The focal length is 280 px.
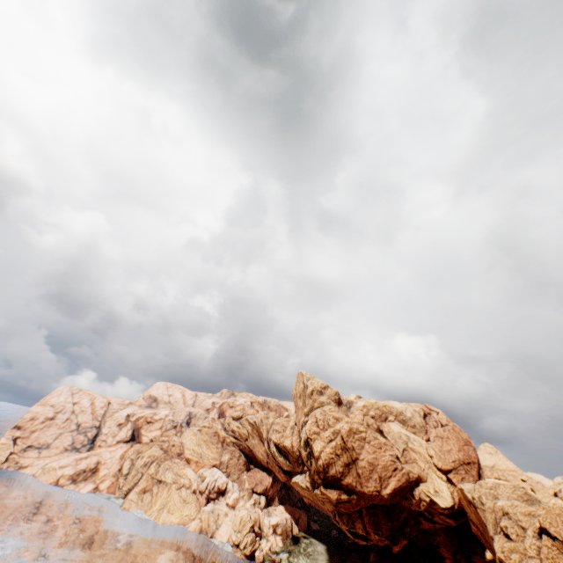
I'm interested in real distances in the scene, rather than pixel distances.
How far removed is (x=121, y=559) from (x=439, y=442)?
71630 millimetres

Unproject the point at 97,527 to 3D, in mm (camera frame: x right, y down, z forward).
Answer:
(-42718, 56992, 65250)

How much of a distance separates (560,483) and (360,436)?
1378 inches

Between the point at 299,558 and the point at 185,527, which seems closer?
the point at 299,558

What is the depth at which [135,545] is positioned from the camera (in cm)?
6109

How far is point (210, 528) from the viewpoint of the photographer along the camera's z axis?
76062mm

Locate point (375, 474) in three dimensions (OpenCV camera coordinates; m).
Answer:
(18.95, 39.06, 56.94)

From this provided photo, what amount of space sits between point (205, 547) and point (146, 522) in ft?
60.3

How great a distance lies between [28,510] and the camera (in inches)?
2574

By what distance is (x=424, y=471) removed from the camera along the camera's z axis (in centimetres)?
6216

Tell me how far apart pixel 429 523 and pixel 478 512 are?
57.9 feet

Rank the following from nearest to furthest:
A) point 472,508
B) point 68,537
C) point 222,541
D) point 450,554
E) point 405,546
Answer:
point 472,508 → point 68,537 → point 450,554 → point 405,546 → point 222,541

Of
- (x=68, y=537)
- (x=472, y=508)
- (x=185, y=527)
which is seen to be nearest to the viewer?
(x=472, y=508)

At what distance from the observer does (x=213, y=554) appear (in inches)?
2598

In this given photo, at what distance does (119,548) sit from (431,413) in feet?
262

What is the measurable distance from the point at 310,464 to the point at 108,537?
155 feet

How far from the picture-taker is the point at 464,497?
5572 centimetres

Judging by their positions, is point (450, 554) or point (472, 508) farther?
point (450, 554)

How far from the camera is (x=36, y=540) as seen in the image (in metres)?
53.8

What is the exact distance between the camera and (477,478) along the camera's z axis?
6228cm

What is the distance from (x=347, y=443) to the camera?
2355 inches

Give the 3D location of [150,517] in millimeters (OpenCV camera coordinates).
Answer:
(-36574, 66129, 78812)

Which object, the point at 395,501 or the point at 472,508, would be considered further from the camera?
the point at 395,501
